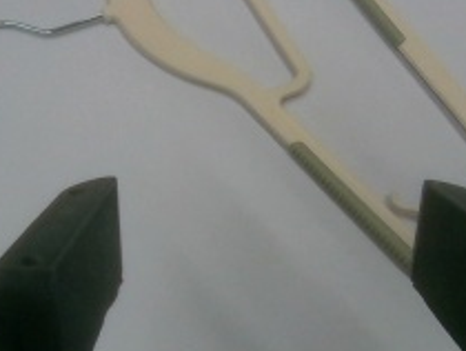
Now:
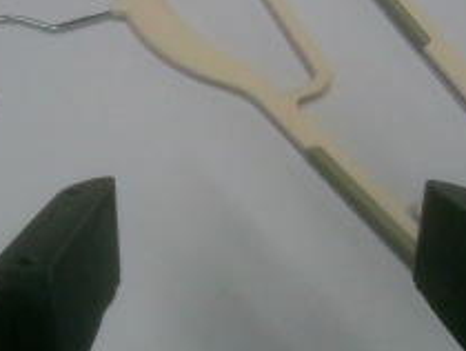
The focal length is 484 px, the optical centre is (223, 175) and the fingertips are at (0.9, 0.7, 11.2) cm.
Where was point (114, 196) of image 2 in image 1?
[116, 196]
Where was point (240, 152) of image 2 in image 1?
[229, 149]
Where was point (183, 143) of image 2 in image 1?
[175, 142]
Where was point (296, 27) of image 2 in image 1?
[278, 28]
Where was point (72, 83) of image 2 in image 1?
[67, 86]
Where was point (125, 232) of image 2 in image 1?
[124, 227]
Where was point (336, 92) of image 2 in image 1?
[317, 90]
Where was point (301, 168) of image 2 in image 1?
[287, 164]
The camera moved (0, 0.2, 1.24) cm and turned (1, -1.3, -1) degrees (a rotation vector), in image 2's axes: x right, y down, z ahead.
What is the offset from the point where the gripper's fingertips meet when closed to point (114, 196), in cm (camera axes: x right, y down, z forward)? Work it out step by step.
Match in image 1: (116, 196)
Lens distortion: small
Without the rotation = (116, 196) rotated by (-1, 1.3, 1) degrees = (127, 203)
Parallax in x = 127 − 114 = 13 px
Pixels from centre = 127 − 223 = -96 px
Depth = (focal length × move right − pixels from centre × move ahead) / parallax = (484 × 0 − (-96) × 1.24) / 13 = (0 − (-119.04)) / 13 = 119.04 / 13 = 9.2 cm
Right of the camera = (x − centre x) × depth / focal length = (114 − 223) × 9.2 / 484 = -2.1 cm
Down from the camera = (y − centre y) × depth / focal length = (196 − 175) × 9.2 / 484 = 0.4 cm
Offset = (right, down, depth) − fingertips = (-2.1, 0.4, 9.2) − (0.9, 0.7, 11.2) = (-3.0, -0.3, -2.0) cm
Between the fingers? maybe
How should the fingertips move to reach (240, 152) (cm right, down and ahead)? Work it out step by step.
Match in image 1: (229, 149)
Lens distortion: small
Without the rotation = (229, 149) rotated by (-1, 1.3, 1) degrees = (240, 158)
Parallax in y = 158 − 152 = 6 px, too small to triangulate
Depth by eye ≈ 19.4 cm
Right of the camera = (x − centre x) × depth / focal length = (240 − 223) × 19.4 / 484 = 0.7 cm
Down from the camera = (y − centre y) × depth / focal length = (152 − 175) × 19.4 / 484 = -0.9 cm
Offset = (right, down, depth) − fingertips = (0.7, -0.9, 19.4) − (0.9, 0.7, 11.2) = (-0.2, -1.6, 8.2) cm
Between the fingers? no
